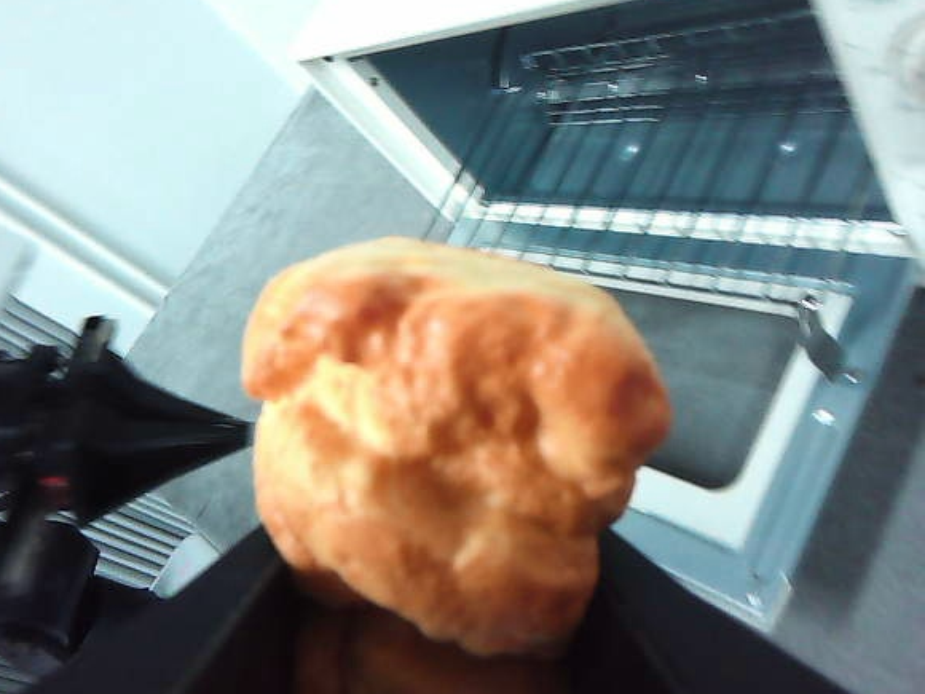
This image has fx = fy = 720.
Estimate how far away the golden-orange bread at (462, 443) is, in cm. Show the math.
Physical span ≈ 4.6 cm
Edges: (245, 367), (625, 501)
Apparent span = √((625 − 245)² + (501 − 367)²) = 403 px
Distance from the camera = focal length × physical span / apparent span = 720 × 4.6 / 403 = 8.2 cm
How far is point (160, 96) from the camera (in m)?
1.43
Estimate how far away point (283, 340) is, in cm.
8.0
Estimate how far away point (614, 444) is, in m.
0.07
